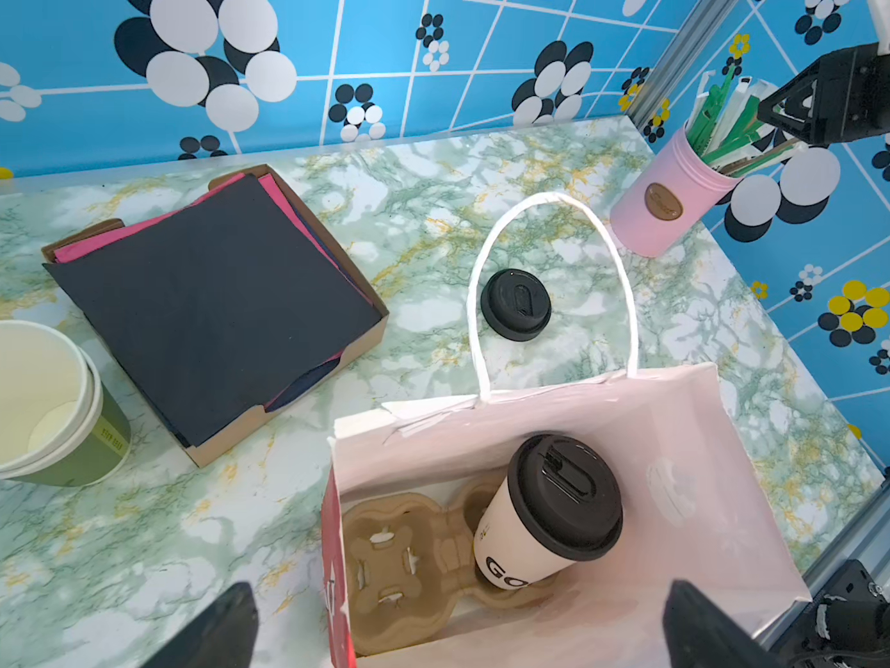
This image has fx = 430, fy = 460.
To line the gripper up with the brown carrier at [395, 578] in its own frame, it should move 4 cm left and 20 cm down.
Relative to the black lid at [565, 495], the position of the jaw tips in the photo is lower.
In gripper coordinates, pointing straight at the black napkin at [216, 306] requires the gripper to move down.
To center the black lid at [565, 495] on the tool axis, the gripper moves 7 cm right and 10 cm down.
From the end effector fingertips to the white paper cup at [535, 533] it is 18 cm.
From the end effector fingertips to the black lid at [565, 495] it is 19 cm.
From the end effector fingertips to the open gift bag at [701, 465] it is 24 cm.
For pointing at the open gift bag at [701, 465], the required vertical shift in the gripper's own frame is down.
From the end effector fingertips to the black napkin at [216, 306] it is 34 cm.
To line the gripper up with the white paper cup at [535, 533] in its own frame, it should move 5 cm right and 12 cm down.
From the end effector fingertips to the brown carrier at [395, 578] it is 27 cm.
